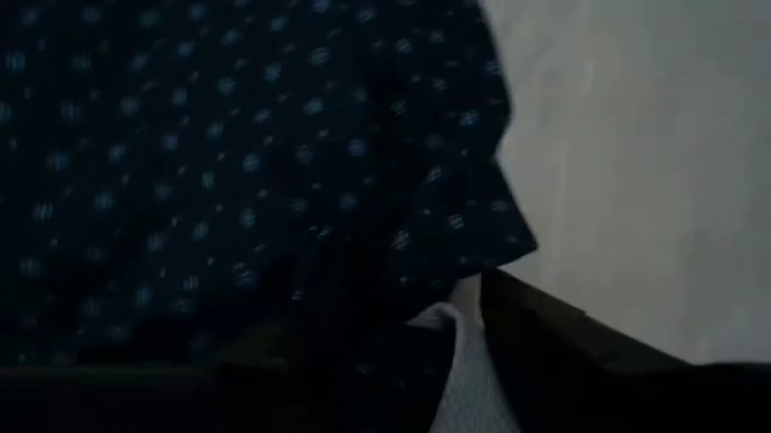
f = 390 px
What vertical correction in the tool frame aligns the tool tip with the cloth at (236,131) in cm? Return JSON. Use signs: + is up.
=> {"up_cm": 3.9}
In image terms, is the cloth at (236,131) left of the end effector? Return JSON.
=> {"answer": true}
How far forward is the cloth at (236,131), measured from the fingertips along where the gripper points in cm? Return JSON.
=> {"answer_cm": 3.6}
